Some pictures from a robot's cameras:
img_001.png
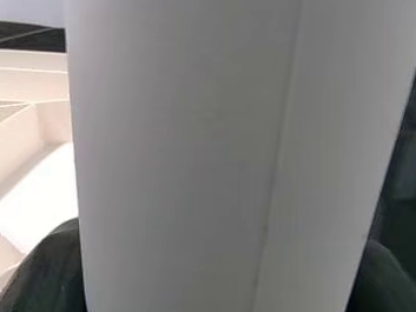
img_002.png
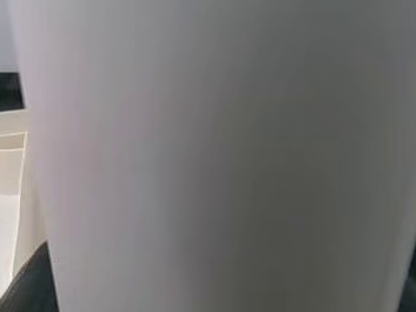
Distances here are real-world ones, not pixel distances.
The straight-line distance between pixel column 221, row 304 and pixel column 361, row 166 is 2.4 centimeters.
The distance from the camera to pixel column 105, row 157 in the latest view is 5.5 centimeters.
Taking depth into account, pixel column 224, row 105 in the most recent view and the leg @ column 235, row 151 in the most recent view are 0.5 centimeters apart.
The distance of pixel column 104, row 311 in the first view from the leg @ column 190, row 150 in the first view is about 2.4 centimeters.
